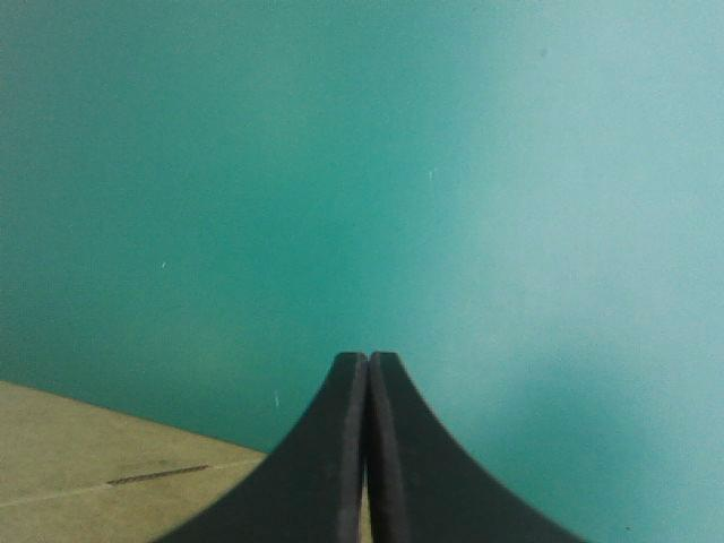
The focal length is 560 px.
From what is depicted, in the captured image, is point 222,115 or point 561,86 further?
point 222,115

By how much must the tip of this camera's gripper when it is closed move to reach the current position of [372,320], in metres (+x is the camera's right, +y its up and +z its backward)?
(0.005, -0.010, -0.185)

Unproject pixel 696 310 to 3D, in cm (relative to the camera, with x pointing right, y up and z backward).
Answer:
(15.2, -3.0, -25.5)

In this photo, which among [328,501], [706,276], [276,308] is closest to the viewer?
[328,501]

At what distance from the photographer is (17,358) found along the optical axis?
391 millimetres

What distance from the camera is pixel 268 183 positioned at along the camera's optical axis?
0.35m

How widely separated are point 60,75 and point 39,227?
12.2 centimetres

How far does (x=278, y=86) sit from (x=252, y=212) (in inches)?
3.35

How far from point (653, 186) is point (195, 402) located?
277 millimetres

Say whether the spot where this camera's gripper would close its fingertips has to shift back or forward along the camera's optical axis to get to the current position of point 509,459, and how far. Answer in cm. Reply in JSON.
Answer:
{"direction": "forward", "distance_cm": 14.5}

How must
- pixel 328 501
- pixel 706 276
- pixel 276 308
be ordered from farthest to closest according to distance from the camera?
pixel 276 308 > pixel 706 276 > pixel 328 501

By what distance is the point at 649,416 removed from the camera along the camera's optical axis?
0.25m

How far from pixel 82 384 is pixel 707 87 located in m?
0.40

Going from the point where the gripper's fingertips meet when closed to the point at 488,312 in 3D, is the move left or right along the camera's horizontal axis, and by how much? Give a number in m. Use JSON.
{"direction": "right", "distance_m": 0.064}

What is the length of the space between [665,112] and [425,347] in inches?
6.62

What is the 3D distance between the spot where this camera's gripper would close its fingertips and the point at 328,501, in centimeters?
5.5

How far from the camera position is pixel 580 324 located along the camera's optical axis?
271 millimetres

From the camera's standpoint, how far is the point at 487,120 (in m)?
0.31

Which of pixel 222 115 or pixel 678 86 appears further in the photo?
pixel 222 115

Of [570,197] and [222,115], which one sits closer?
[570,197]

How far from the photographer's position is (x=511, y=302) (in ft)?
0.93

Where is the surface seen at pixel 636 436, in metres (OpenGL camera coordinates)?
(0.123, -0.085, -0.252)

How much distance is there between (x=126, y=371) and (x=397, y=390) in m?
0.31

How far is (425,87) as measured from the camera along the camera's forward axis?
12.95 inches

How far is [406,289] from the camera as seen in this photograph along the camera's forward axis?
305 mm

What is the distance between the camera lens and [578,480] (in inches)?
10.07

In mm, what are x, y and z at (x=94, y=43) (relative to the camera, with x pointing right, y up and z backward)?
(-204, 154, -432)
